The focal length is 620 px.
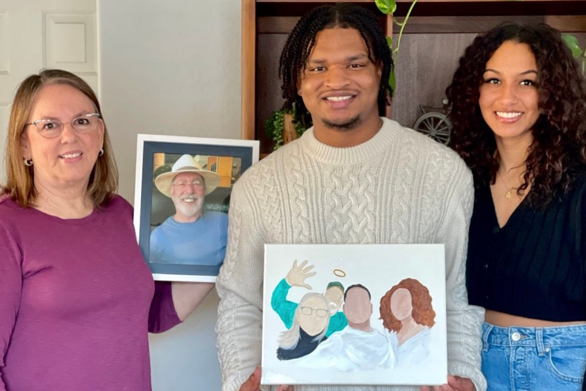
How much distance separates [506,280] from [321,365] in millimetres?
523

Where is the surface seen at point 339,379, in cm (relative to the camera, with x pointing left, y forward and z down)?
(-10, 136, 40)

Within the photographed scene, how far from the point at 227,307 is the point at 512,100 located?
2.92 feet

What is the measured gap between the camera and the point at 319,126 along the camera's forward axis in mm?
1551

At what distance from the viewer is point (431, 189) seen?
1486 mm

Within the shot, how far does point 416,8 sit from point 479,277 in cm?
93

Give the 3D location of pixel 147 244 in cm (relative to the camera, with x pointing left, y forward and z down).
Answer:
(40, 168, 13)

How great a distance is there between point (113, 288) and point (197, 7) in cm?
122

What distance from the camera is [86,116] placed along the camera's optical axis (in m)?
1.56

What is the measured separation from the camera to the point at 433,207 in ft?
4.84

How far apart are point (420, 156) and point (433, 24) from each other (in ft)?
2.75

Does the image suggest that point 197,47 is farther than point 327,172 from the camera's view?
Yes

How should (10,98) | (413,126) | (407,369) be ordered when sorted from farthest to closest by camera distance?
(10,98), (413,126), (407,369)

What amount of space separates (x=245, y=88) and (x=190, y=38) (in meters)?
0.57

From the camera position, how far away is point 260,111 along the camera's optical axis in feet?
7.27

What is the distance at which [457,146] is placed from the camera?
171cm

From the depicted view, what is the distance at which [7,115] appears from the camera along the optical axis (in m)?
2.76

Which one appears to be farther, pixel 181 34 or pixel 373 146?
pixel 181 34

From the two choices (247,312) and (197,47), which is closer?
(247,312)

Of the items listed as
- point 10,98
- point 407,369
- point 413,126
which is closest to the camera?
point 407,369

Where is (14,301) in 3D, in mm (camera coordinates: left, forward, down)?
(634, 1412, 243)

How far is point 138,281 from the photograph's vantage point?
161 centimetres

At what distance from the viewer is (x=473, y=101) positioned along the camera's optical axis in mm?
1664
